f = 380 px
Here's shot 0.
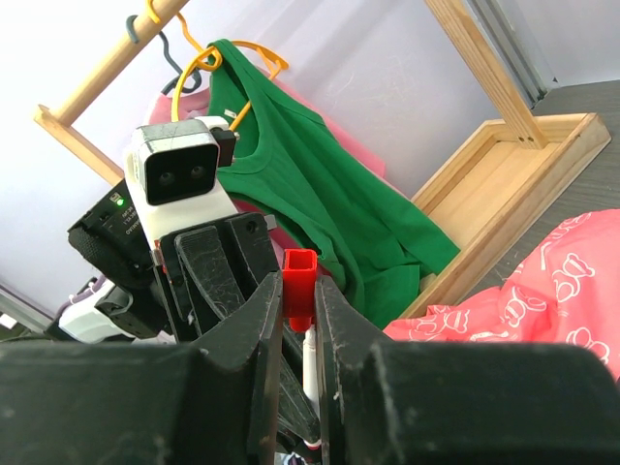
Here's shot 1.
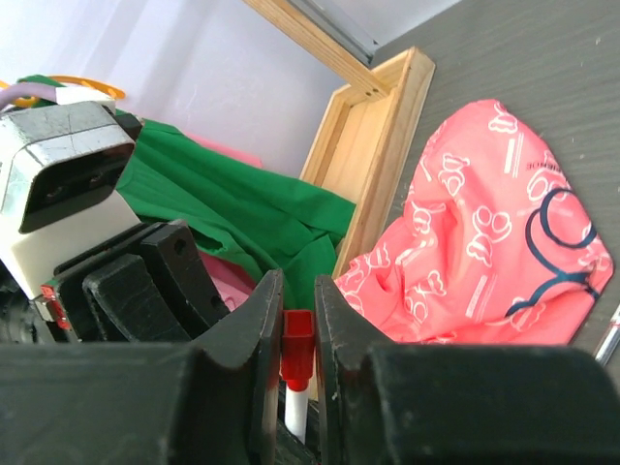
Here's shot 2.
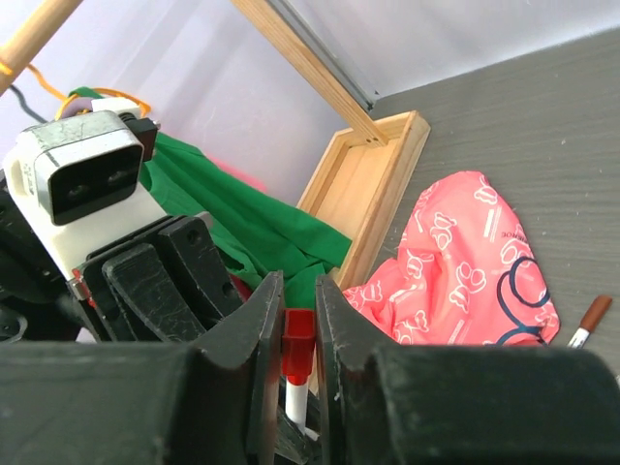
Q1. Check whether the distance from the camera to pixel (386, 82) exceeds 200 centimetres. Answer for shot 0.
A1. Nope

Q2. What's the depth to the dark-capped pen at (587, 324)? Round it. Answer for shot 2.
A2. 38 centimetres

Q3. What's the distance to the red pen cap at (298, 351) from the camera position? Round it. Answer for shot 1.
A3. 13 centimetres

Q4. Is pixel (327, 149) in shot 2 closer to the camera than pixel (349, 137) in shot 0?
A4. Nope

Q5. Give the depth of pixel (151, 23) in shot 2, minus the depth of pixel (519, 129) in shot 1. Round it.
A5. 28 centimetres

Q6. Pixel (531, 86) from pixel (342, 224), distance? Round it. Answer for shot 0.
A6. 56 centimetres

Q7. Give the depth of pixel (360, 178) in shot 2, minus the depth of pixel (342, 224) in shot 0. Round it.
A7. 18 centimetres

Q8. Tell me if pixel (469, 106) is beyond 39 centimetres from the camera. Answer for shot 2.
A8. Yep

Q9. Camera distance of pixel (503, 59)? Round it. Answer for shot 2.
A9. 71 centimetres

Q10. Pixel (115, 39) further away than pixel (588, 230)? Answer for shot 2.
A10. Yep

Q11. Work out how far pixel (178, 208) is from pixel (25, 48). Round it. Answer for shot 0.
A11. 59 centimetres

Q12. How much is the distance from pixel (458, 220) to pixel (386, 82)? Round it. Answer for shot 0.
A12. 31 centimetres

